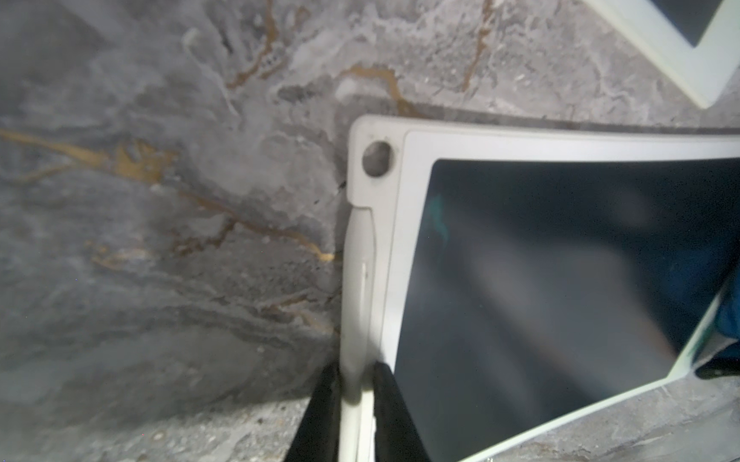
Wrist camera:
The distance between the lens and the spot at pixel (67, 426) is 6.5 cm.
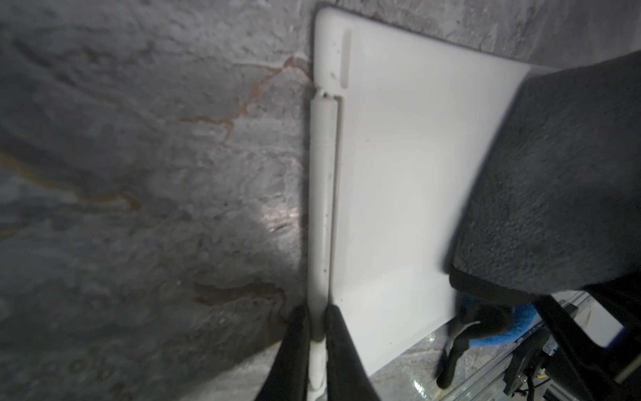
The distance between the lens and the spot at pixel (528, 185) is 11.1 cm.
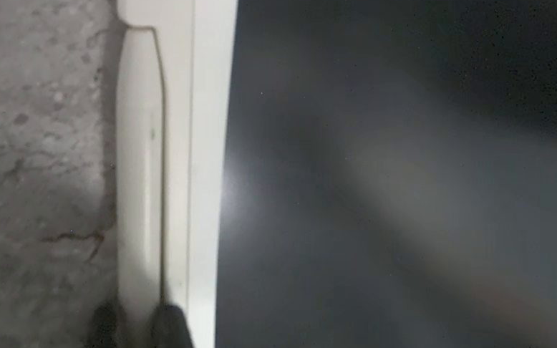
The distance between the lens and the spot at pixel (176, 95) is 7.9 cm.
